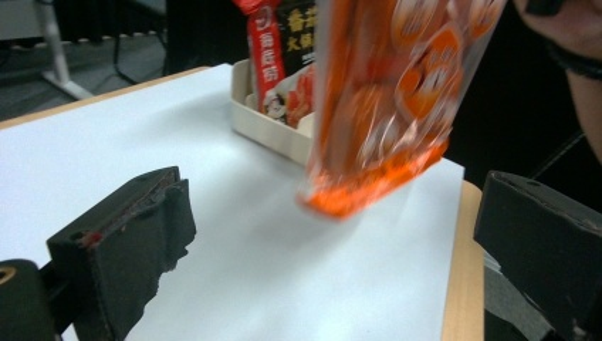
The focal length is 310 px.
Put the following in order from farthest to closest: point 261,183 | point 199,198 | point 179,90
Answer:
point 179,90 → point 261,183 → point 199,198

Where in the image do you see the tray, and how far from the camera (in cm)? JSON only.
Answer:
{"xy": [270, 124], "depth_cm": 39.8}

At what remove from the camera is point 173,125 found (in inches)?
16.70

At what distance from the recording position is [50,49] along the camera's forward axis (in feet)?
4.712

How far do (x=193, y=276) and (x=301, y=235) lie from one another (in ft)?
0.371

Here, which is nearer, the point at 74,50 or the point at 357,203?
the point at 357,203

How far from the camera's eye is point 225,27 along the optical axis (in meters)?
1.366

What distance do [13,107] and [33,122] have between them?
4.613ft

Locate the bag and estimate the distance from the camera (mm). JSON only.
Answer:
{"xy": [384, 107], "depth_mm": 190}

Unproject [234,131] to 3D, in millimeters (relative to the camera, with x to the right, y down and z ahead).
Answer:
(-96, -57, 449)

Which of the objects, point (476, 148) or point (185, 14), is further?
point (185, 14)

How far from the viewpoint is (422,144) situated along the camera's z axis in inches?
9.14

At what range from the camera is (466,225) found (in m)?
0.417

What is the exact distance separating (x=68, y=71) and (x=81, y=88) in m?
0.267

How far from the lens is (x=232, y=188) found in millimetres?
355

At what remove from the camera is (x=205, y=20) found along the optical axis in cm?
135.2

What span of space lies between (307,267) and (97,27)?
242.1 cm

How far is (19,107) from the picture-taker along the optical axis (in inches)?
54.08

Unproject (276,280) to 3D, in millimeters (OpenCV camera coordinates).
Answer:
(-22, 97, 274)
